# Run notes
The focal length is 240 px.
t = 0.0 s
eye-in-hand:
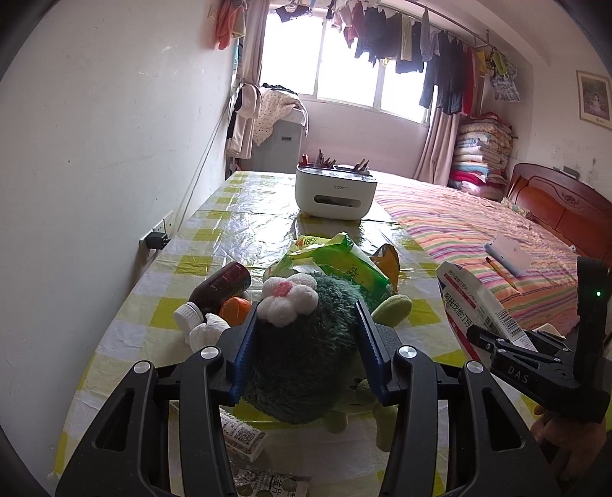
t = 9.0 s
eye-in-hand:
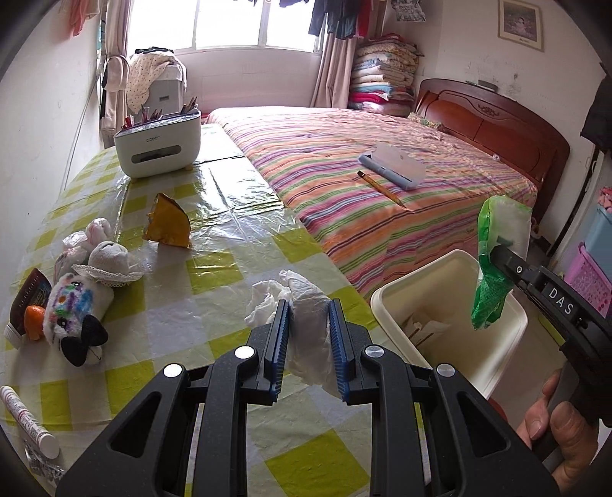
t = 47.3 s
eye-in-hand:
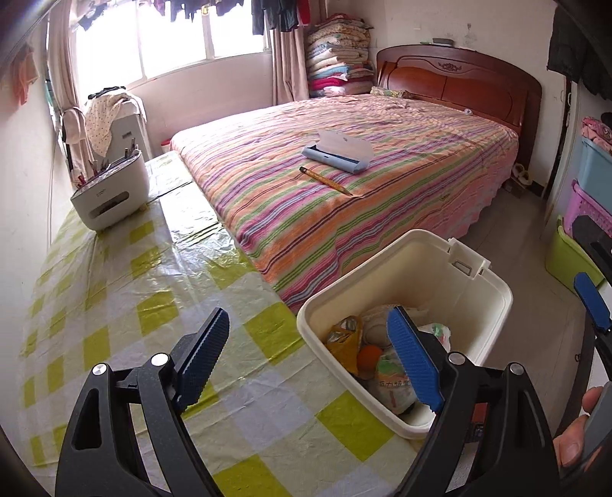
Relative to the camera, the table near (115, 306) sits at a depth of 24.0 cm.
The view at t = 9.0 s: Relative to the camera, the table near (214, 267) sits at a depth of 25.0 cm.
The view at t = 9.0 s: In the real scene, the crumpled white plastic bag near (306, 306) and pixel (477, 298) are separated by 17.2 cm, point to point.
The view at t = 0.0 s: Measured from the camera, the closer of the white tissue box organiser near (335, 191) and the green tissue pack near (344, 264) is the green tissue pack.
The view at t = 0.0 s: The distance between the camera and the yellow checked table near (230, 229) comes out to 47.7 cm.
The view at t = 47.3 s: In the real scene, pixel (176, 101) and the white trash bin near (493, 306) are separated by 286.2 cm, point to point.
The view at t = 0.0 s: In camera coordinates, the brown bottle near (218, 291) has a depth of 25.4 cm.
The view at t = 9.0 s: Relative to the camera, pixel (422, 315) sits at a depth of 36.4 cm.
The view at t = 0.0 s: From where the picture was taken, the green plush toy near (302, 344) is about 9.6 cm away.
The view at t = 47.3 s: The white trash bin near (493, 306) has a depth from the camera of 22.1 cm.
